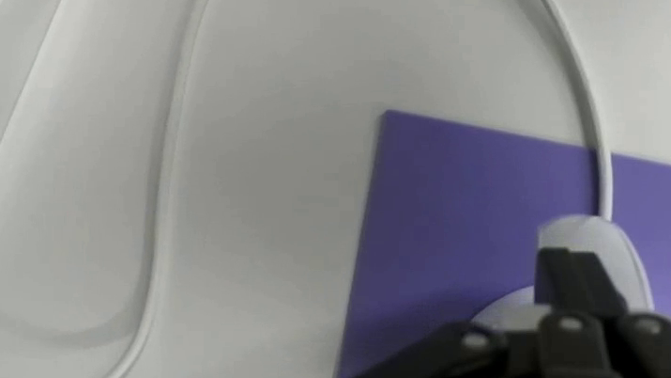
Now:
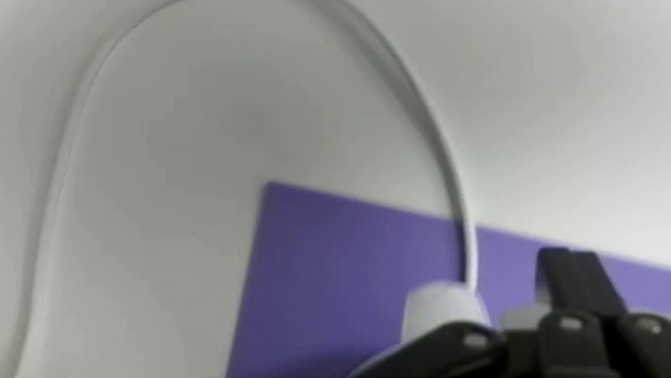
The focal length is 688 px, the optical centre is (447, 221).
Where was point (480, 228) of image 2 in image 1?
[615, 156]
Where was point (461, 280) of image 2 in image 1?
[595, 214]
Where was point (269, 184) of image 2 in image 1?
[387, 113]
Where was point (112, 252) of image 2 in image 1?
[228, 192]
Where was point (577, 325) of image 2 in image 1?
on the gripper
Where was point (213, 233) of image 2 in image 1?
[329, 169]
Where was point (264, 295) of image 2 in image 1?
[383, 234]
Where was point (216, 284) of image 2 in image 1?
[334, 223]
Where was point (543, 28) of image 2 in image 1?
out of view
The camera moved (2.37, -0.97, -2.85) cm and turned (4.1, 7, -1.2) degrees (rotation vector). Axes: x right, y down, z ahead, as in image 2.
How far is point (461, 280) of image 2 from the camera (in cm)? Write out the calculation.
Same point in image 1: (595, 214)
Lens distortion: small
With the camera's turn undone = (595, 214) rotated by (-4.1, -7, 1.2) degrees = (509, 265)
Shift in x = 509 - 461 = 48 px
Pixels from centre = 509 - 447 = 62 px
Depth = (focal length * move right - pixels from centre * move ahead) / shift = (688 * 2.37 - 62 * (-2.85)) / 48 = (1630.56 - (-176.7)) / 48 = 1807.26 / 48 = 37.7 cm
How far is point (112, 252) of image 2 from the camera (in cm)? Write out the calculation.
Same point in image 1: (228, 192)
Lens distortion: small
With the camera's turn undone = (228, 192) rotated by (-4.1, -7, 1.2) degrees = (132, 235)
Shift in x = 132 - 112 = 20 px
Pixels from centre = 132 - 447 = -315 px
Depth = (focal length * move right - pixels from centre * move ahead) / shift = (688 * 2.37 - (-315) * (-2.85)) / 20 = (1630.56 - 897.75) / 20 = 732.81 / 20 = 36.6 cm
